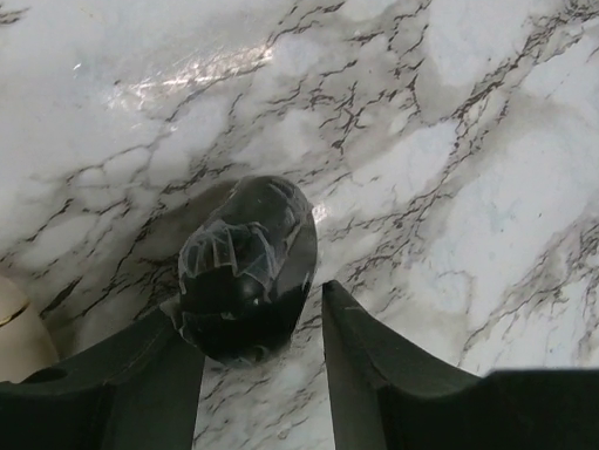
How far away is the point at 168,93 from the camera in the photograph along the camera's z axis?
5.47 inches

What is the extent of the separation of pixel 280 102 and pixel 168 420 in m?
0.107

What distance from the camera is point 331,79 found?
166 mm

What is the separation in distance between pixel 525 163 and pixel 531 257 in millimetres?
49

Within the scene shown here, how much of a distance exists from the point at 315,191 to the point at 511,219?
0.113m

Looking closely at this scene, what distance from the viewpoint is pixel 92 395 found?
0.199 feet

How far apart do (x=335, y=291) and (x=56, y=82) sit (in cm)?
9.7

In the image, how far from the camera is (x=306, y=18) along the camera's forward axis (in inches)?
6.23

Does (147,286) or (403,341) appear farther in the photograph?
(147,286)

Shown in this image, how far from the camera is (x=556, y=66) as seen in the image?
0.744 ft

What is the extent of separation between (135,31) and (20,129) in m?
0.043

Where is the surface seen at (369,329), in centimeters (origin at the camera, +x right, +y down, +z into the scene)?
(1.5, 2.3, 10.0)

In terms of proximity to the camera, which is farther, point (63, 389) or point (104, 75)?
point (104, 75)

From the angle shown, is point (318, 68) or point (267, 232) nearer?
point (267, 232)

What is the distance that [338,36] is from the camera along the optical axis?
165 mm

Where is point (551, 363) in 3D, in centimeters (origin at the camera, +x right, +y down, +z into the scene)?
(14.2, 7.8, 26.0)

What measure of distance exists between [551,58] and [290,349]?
0.186 metres

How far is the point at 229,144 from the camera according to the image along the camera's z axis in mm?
151

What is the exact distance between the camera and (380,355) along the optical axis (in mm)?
85

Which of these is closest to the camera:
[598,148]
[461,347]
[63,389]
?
[63,389]

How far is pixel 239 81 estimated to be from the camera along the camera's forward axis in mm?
150

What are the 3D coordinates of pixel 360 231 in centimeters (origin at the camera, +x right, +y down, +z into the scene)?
(2.4, 0.3, 18.2)

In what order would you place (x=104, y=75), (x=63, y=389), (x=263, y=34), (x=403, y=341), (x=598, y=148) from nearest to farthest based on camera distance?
(x=63, y=389)
(x=403, y=341)
(x=104, y=75)
(x=263, y=34)
(x=598, y=148)
